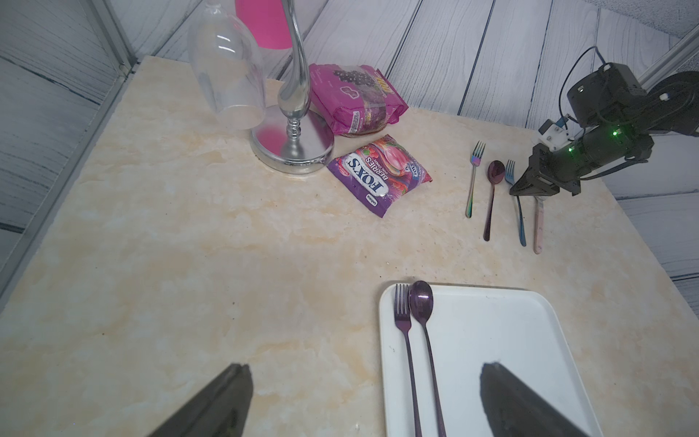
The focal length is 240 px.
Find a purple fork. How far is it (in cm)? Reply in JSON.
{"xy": [401, 307], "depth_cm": 33.3}
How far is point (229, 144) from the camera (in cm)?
40.0
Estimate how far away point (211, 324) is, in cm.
27.8
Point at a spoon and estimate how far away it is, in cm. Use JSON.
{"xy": [496, 169], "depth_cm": 51.9}
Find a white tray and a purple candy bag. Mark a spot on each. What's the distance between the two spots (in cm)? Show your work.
White tray: pixel (486, 325), depth: about 36.2 cm
Purple candy bag: pixel (358, 102), depth: about 41.9 cm
Gap across the image: about 38.6 cm
Depth gap = 41.9 - 36.2 = 5.7 cm
Distance = sqrt(gap across the image^2 + depth gap^2) = sqrt(38.6^2 + 5.7^2) = 39.0 cm
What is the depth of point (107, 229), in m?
0.297
